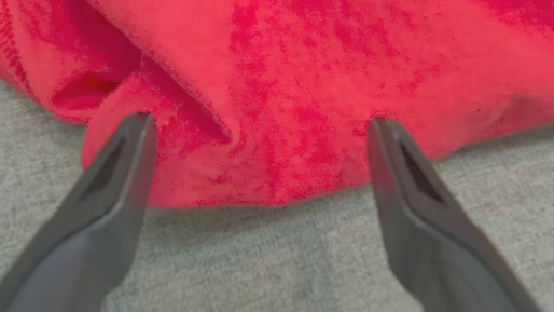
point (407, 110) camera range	13.6 cm
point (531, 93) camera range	14.6 cm
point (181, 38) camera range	11.4 cm
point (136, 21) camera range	11.4 cm
